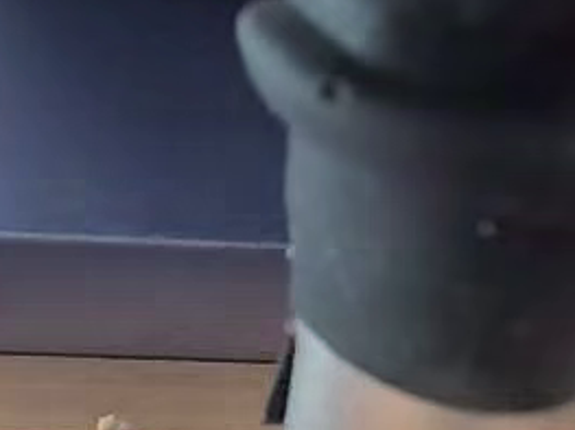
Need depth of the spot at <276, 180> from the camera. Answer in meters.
around 0.07 meters
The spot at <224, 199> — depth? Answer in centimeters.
around 7 centimeters
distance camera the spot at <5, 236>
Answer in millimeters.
around 70 millimeters
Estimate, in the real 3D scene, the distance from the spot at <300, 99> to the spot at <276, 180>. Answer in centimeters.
around 2 centimeters
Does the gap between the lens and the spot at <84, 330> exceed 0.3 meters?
no
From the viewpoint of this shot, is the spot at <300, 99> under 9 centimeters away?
yes
